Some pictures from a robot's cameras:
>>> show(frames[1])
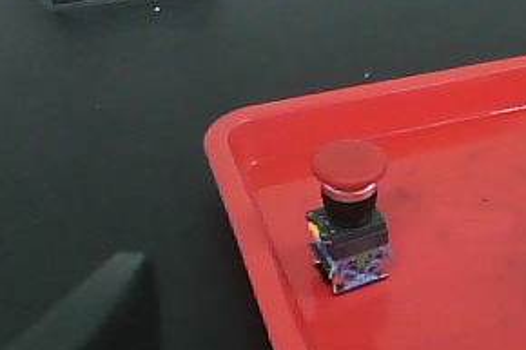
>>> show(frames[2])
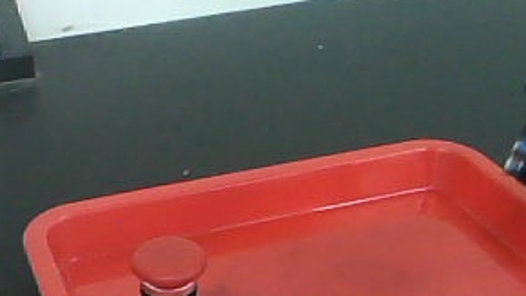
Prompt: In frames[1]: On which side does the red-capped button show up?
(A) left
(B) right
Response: B

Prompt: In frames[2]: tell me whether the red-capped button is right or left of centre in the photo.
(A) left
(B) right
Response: A

